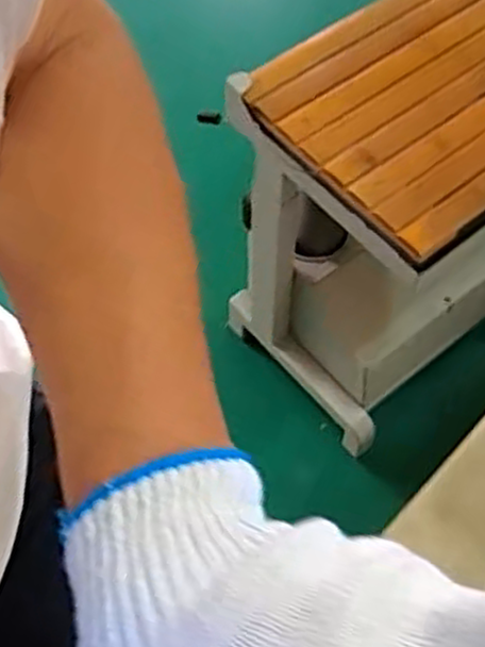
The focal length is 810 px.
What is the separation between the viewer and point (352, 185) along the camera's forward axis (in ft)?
2.563

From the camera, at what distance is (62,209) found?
1.061 feet

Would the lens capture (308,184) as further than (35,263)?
Yes

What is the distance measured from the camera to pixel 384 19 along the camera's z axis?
3.039ft

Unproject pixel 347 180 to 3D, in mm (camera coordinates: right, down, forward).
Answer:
(105, -141, 804)

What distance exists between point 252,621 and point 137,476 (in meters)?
0.065

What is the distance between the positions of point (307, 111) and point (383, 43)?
0.521 feet

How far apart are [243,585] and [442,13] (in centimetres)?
83.3

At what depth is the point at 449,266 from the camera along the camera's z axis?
105.5 cm

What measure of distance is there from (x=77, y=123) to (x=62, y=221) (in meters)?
0.047

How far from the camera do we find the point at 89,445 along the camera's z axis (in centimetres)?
27.9

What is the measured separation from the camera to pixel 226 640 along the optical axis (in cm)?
21.5

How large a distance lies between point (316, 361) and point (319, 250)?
16.8 centimetres

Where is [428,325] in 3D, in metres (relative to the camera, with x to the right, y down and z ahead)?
(0.255, 0.003, 1.103)

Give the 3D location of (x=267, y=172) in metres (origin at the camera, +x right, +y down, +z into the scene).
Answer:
(0.029, -0.170, 0.926)

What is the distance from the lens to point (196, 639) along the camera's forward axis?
0.716ft

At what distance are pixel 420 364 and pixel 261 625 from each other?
3.151 ft

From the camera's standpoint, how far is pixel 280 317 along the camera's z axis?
3.636 feet

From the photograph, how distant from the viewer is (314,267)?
40.88 inches
